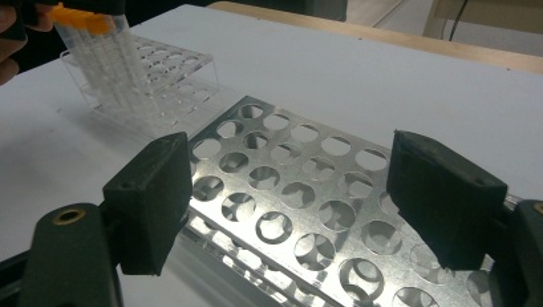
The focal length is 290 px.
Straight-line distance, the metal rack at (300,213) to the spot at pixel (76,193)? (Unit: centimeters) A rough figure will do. 22
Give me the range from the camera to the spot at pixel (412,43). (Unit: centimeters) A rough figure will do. 48
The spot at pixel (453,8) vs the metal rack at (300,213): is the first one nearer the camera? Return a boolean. False
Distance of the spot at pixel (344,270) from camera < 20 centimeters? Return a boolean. True
